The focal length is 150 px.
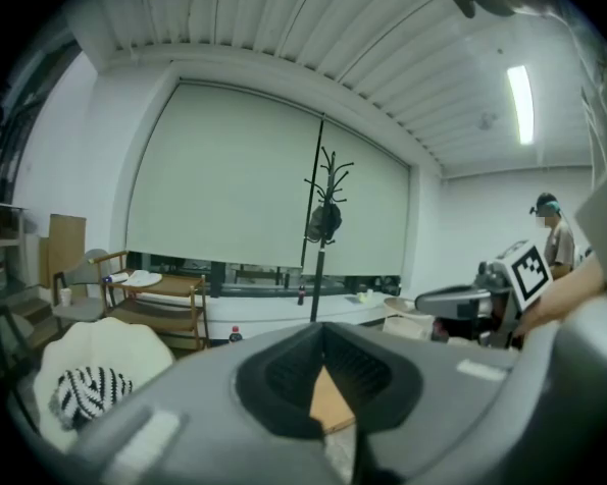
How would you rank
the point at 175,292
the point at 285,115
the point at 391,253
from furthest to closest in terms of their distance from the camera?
the point at 391,253
the point at 285,115
the point at 175,292

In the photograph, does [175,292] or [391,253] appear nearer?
[175,292]

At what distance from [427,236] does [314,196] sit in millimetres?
2058

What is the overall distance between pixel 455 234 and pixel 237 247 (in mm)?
3471

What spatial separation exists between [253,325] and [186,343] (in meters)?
0.563

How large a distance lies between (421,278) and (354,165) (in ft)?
6.812

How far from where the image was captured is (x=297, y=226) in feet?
5.000

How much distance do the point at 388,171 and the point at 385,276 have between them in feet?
5.151

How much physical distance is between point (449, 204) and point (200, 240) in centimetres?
389.9

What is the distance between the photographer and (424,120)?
1389mm

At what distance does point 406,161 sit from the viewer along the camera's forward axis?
79.77 inches

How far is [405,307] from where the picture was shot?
1362mm

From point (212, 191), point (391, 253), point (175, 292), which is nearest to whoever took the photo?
point (175, 292)

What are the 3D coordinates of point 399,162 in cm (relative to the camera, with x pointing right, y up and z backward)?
(150.4, 130.1, -203.9)

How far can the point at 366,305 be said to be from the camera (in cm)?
164.6

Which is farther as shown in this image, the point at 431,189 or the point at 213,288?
the point at 431,189

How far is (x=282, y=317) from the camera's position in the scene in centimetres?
129.0

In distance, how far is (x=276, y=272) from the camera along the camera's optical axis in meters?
2.243

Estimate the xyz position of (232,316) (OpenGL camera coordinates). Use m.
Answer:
(-0.596, -0.603, -1.147)

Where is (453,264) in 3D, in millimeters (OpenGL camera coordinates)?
(2727, -391, -2069)

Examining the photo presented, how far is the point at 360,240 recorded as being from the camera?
1792 mm

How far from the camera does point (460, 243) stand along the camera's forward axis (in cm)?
198.8

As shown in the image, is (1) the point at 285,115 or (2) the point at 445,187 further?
(2) the point at 445,187
